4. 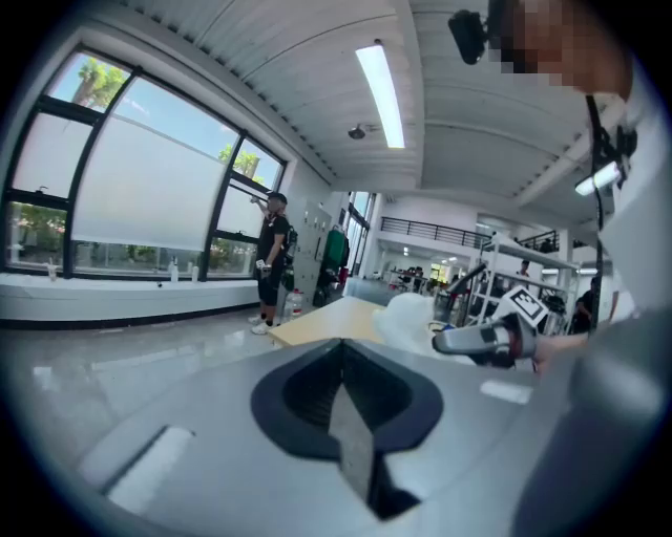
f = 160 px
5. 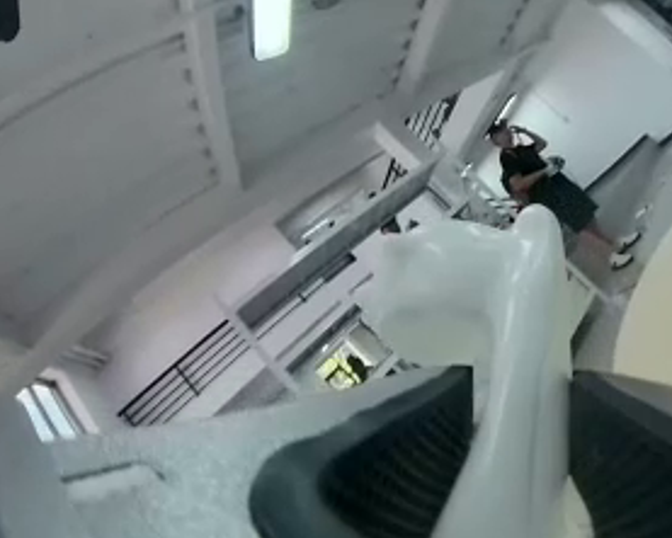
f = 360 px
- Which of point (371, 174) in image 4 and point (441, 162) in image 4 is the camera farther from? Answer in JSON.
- {"value": "point (371, 174) in image 4"}
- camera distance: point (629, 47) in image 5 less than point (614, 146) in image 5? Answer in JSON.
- {"value": true}
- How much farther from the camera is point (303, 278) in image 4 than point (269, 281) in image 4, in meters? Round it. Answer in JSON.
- {"value_m": 0.9}
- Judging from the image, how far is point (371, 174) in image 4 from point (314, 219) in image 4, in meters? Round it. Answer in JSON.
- {"value_m": 1.6}
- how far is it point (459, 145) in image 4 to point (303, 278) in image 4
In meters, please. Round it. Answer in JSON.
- {"value_m": 2.9}
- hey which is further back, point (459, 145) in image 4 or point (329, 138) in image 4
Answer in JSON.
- {"value": "point (329, 138) in image 4"}
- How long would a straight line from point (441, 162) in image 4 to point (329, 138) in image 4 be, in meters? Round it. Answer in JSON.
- {"value_m": 1.7}
